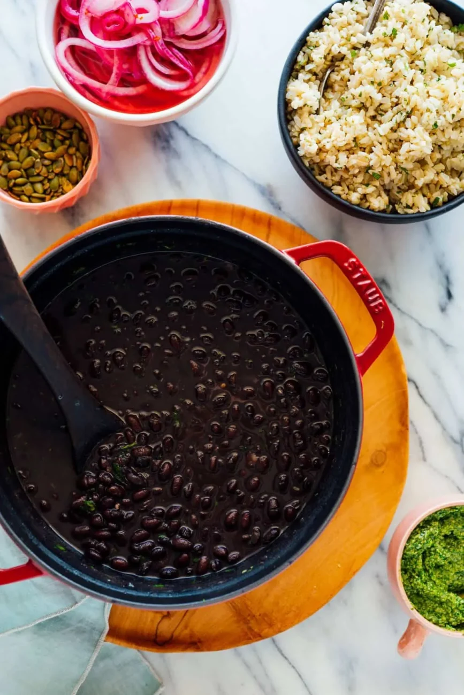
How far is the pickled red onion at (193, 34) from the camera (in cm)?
86.0
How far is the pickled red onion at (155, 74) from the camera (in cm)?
85.6
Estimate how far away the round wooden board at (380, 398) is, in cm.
86.8
